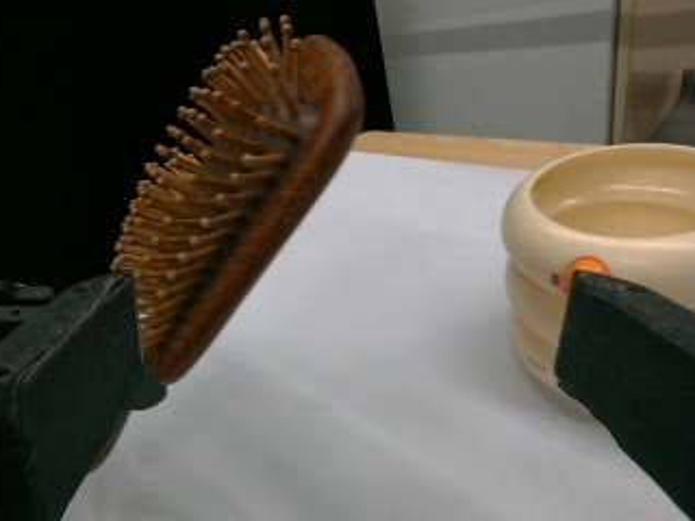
### How far into the scene is the brush @ column 259, row 185, counting from the camera?
a) 130 mm b) 15 mm c) 64 mm d) 31 mm
a

### What's the range from the camera to point column 604, row 229?
a) 247 mm b) 114 mm
a

### camera distance: point column 411, row 246 less than point column 200, row 259?
a) No b) Yes
a

### Is point column 279, row 157 in excess of 180 mm from the lens?
a) No b) Yes
a

### Looking at this photo, what's the depth of point column 235, row 24?
a) 2381 mm b) 1368 mm
b

### Give an estimate of the distance between point column 411, row 246 and the brush @ column 259, row 185.
a) 127 mm b) 270 mm c) 60 mm d) 573 mm
b

### Estimate depth: point column 420, row 87.
a) 1638 mm b) 837 mm
a

